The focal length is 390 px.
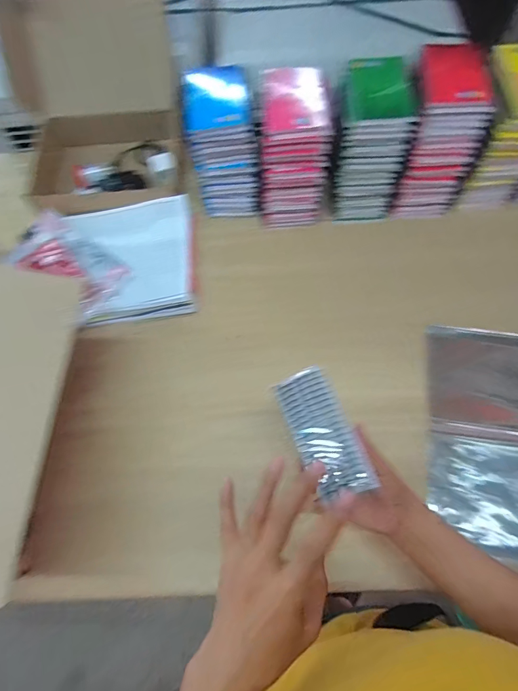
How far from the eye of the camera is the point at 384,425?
0.578 m

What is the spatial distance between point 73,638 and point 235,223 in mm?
1584

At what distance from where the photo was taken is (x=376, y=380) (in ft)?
2.023

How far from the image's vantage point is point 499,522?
0.534 m

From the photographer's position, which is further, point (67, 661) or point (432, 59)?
point (67, 661)

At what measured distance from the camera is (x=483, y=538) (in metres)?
0.528

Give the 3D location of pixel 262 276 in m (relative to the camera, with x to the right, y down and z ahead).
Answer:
(0.008, -0.151, 0.849)

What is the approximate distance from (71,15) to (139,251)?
47.8cm

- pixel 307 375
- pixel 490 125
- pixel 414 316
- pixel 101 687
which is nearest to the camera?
pixel 307 375

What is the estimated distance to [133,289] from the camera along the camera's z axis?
676 mm

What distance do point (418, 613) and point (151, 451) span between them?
0.415m

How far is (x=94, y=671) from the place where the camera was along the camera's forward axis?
138.7cm

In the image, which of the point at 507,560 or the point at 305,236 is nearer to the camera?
the point at 507,560

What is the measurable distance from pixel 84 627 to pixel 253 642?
1601mm

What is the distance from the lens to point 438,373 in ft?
2.181

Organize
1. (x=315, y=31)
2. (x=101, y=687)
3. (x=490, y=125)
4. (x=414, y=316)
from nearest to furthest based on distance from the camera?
(x=490, y=125), (x=414, y=316), (x=315, y=31), (x=101, y=687)

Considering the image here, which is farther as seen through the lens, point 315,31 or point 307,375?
point 315,31

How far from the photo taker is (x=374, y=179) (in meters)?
0.659

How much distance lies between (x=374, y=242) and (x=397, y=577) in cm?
58.9

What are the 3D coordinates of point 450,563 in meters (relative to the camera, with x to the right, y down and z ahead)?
(0.195, 0.222, 0.397)

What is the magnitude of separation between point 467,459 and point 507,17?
2.317m

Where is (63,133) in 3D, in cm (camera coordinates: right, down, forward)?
(-39.2, -42.6, 78.3)

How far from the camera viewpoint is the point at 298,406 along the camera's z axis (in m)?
0.399
